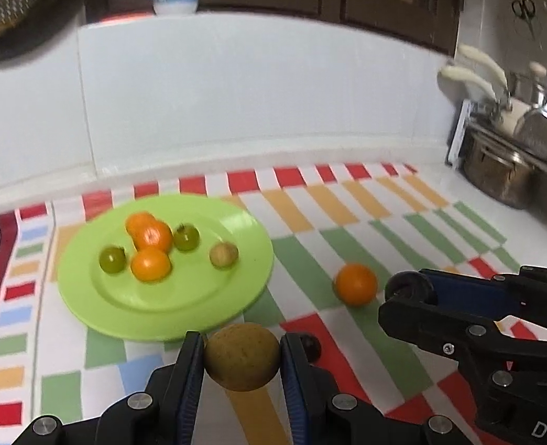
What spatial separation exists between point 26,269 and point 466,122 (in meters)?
0.82

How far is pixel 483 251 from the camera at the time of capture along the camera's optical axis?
39.5 cm

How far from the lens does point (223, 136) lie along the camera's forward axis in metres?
0.45

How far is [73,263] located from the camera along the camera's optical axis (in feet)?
0.91

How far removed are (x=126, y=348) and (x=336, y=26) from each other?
49.6 centimetres

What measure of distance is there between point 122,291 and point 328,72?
420 mm

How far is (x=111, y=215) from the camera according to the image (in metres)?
0.35

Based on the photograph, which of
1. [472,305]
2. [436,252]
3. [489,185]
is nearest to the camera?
[472,305]

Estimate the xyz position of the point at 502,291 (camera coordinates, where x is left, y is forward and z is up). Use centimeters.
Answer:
(-11.3, 12.5, -2.9)

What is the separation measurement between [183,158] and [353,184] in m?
0.27

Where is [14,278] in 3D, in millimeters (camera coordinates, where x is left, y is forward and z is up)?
(287, 269, -55)

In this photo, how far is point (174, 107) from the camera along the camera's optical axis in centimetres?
39.4

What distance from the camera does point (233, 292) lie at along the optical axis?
274mm

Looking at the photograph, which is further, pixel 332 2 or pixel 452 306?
pixel 332 2

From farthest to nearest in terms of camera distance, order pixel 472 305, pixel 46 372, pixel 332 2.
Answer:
pixel 332 2
pixel 46 372
pixel 472 305

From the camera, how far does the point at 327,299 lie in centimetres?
29.6

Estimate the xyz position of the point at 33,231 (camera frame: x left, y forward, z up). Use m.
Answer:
(0.314, 0.339, -0.002)

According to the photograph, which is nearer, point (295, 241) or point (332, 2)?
point (295, 241)

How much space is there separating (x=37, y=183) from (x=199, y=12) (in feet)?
1.04

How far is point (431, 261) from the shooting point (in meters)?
0.36

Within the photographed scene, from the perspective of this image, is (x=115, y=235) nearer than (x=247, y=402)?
No

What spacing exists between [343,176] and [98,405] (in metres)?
0.47

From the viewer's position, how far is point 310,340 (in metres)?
0.23
